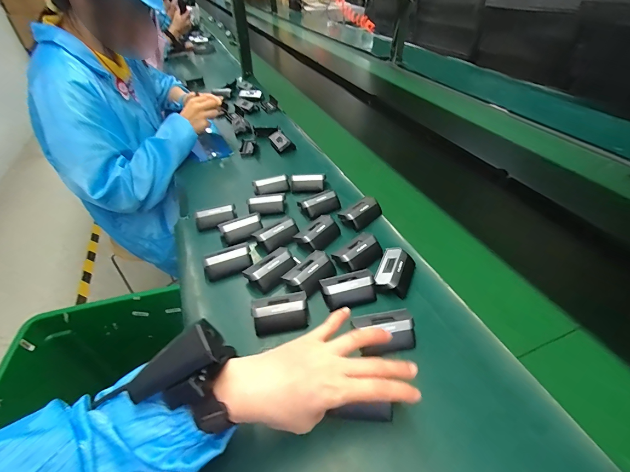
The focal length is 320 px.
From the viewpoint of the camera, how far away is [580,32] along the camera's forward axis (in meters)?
1.009

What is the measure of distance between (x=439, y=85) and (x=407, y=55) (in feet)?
1.364

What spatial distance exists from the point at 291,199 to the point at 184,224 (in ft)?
0.660

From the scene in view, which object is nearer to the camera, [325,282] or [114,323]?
[325,282]

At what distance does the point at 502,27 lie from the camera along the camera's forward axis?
127.8cm

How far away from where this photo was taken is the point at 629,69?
3.046ft

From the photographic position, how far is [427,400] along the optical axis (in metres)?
0.340

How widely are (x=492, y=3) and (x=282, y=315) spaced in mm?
1575

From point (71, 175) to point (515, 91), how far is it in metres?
1.462

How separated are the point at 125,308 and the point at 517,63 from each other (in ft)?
5.297

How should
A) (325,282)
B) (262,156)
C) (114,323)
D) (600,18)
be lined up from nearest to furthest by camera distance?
(325,282) → (114,323) → (262,156) → (600,18)

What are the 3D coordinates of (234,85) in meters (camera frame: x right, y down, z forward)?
(-0.294, -0.553, 1.167)

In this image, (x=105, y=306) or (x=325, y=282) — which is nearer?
(x=325, y=282)

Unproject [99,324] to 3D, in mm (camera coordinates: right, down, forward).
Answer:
(-450, 185, 675)

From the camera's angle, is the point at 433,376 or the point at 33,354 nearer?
the point at 433,376

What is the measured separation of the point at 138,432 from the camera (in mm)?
238

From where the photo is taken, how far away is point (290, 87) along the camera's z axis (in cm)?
127.6

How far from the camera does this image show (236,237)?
1.799 ft

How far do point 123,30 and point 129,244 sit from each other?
1.718 feet

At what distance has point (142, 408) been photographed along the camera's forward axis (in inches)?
9.65

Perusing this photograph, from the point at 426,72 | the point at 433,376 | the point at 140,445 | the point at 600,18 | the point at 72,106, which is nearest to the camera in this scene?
the point at 140,445

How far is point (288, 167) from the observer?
789mm

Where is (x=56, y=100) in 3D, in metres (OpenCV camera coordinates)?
(-0.485, -0.255, 0.601)
